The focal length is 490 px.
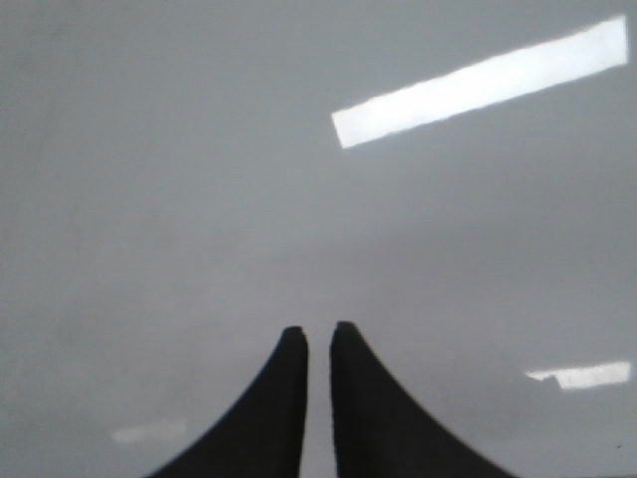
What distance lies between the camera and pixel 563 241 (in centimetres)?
23.6

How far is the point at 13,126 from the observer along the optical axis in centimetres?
34.9

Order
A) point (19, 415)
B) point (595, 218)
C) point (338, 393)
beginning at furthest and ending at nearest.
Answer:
point (19, 415)
point (595, 218)
point (338, 393)

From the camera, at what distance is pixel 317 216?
0.273 m

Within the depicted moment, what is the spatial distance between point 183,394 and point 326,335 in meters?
0.092

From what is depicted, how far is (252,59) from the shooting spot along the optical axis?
0.302 metres

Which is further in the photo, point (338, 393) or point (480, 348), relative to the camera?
point (480, 348)

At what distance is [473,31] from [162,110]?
192 millimetres

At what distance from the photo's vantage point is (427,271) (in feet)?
0.827

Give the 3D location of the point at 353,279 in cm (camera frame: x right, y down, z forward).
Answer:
(1.7, 2.7, 26.2)

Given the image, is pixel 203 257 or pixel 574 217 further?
pixel 203 257

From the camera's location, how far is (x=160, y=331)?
0.288m

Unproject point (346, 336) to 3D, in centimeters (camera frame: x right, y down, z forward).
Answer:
(0.6, 2.5, 11.2)

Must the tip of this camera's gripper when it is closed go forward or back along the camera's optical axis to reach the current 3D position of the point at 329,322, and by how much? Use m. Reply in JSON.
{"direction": "forward", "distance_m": 0.144}

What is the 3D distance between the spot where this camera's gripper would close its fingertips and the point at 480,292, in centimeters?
14.8

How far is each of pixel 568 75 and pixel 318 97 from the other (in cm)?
13.2

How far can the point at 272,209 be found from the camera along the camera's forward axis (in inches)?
11.04

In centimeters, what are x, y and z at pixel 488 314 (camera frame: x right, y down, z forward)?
(8.2, 4.2, 24.1)

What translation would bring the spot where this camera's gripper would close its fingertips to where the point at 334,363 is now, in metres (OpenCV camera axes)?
(0.002, 0.001, 0.000)

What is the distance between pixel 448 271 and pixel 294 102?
0.434ft

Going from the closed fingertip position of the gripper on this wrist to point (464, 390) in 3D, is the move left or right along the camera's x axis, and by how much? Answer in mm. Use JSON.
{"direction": "right", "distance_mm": 69}

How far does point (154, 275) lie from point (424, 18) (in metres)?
0.216

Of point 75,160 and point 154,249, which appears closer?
point 154,249

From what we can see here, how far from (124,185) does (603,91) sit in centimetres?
27.6

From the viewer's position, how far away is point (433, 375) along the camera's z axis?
0.245 metres

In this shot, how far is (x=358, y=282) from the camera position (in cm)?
26.1

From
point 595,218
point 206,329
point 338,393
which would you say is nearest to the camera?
point 338,393
